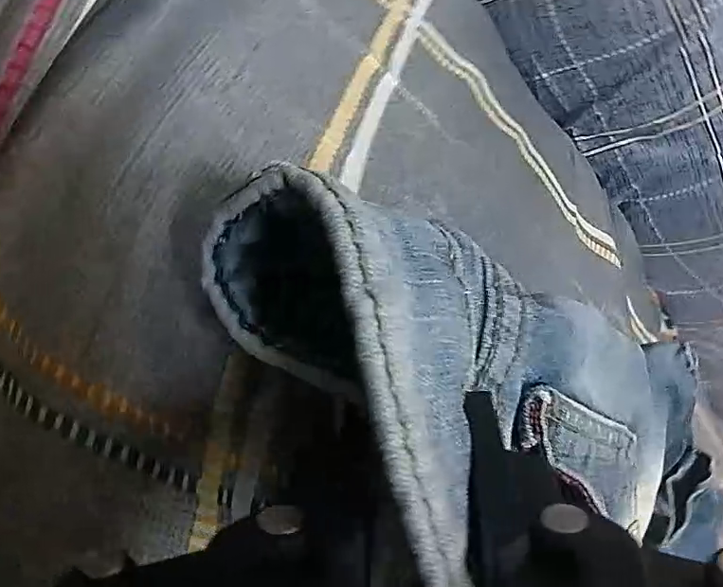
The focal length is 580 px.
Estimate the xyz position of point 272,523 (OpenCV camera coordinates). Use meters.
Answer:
(-0.014, 0.034, 0.081)

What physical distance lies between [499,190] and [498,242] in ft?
0.10

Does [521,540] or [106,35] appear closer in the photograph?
[521,540]

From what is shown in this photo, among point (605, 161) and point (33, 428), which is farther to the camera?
point (605, 161)

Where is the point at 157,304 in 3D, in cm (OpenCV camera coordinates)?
(-4.8, 0.3, 13.0)

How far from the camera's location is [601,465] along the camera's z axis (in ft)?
0.61

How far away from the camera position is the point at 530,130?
30.8 centimetres

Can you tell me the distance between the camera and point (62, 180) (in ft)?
0.36

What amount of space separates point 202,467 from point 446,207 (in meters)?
0.14

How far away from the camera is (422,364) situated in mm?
98

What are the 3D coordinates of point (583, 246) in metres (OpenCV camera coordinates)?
(0.128, -0.026, 0.319)

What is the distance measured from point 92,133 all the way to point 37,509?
0.268 ft

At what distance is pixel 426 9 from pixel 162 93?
0.523 ft

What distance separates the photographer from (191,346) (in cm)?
13.4

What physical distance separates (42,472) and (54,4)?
9.0cm

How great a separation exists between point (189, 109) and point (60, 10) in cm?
5.5

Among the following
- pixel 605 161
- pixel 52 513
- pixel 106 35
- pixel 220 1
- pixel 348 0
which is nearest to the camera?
pixel 52 513

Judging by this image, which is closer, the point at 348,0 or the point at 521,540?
the point at 521,540

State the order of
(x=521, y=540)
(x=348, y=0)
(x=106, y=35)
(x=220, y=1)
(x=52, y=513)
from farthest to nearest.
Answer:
(x=348, y=0)
(x=220, y=1)
(x=106, y=35)
(x=52, y=513)
(x=521, y=540)

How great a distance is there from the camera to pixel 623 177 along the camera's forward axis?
15.59 inches

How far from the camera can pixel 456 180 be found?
0.763 feet

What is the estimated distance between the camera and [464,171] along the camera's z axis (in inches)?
9.43

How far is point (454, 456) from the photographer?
92mm
